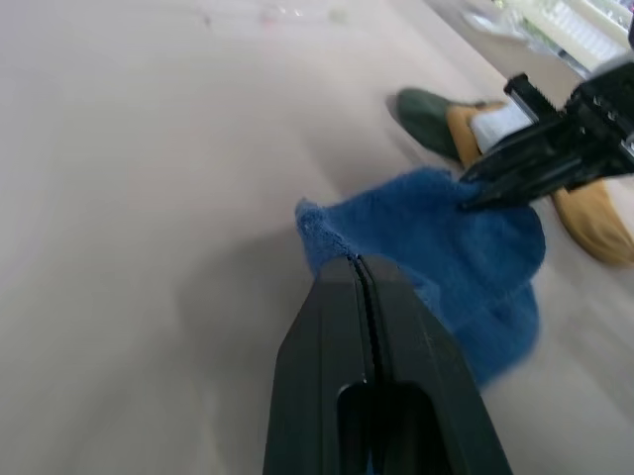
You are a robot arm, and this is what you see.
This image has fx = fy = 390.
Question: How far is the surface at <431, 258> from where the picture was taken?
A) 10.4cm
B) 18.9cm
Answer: B

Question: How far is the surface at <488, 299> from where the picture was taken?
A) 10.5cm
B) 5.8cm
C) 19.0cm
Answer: C

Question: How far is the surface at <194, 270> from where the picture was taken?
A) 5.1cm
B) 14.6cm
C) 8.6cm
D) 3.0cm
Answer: B

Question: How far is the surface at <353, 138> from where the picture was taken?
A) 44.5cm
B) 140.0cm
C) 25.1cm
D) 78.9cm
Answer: C

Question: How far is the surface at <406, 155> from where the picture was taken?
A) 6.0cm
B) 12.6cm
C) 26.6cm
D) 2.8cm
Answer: C

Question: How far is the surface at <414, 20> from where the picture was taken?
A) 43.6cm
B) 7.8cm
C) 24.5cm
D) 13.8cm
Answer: A

